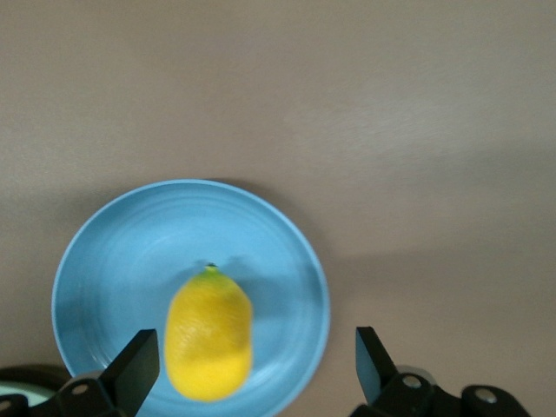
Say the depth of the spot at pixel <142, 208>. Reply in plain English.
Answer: Looking through the camera, the spot at pixel <142, 208> is about 24.0 cm away.
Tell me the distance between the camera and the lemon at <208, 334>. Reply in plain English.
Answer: From the lens, the lemon at <208, 334> is about 20.8 cm away.
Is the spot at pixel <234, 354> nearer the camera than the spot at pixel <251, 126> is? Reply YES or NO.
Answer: YES.
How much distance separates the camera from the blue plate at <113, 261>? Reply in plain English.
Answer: The distance from the camera to the blue plate at <113, 261> is 24.8 cm.
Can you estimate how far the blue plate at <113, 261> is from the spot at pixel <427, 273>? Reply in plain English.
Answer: The estimated distance from the blue plate at <113, 261> to the spot at pixel <427, 273> is 24.5 cm.
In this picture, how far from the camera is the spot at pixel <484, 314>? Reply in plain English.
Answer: The distance from the camera to the spot at pixel <484, 314> is 27.8 cm.
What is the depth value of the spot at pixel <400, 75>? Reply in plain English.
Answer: Along the camera's viewing axis, the spot at pixel <400, 75> is 25.3 cm out.
